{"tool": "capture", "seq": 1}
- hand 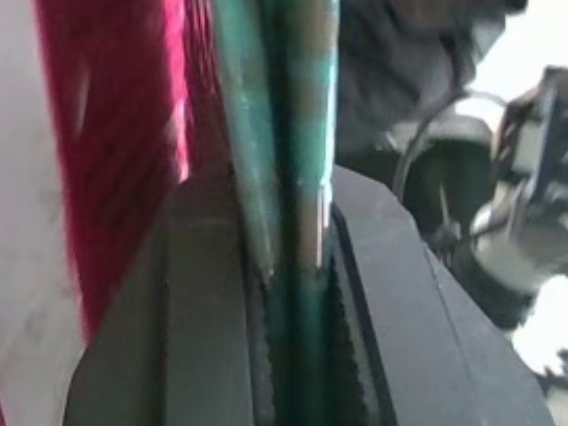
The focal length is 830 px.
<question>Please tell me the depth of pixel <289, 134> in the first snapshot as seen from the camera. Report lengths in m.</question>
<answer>around 0.070 metres</answer>
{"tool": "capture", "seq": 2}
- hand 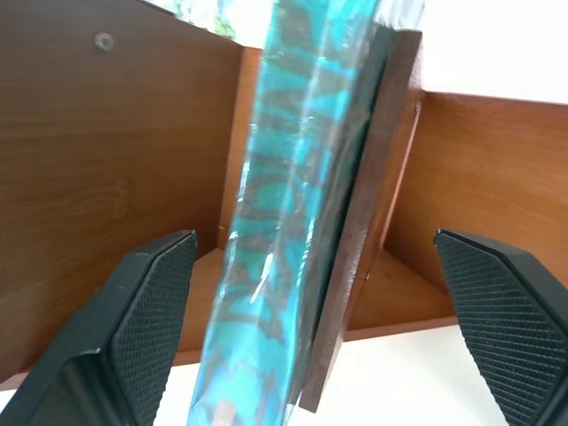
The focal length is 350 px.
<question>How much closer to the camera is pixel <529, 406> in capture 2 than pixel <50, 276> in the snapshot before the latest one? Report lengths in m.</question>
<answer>0.033 metres</answer>
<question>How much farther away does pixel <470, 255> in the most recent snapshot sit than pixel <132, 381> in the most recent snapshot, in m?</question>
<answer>around 0.023 metres</answer>
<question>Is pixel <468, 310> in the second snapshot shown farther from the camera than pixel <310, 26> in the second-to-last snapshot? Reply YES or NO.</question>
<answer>YES</answer>
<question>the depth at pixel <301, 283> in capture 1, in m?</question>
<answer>around 0.074 metres</answer>
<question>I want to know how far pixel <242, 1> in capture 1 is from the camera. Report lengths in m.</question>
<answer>around 0.065 metres</answer>
